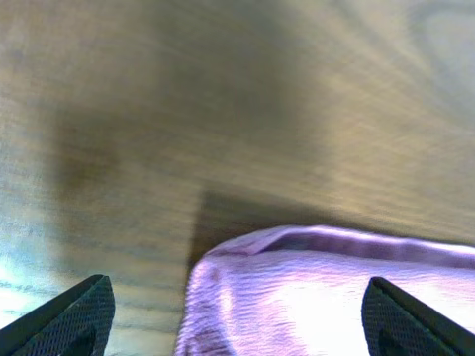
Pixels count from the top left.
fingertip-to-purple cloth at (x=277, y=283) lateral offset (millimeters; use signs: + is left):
-22
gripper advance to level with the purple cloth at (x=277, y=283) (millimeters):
49
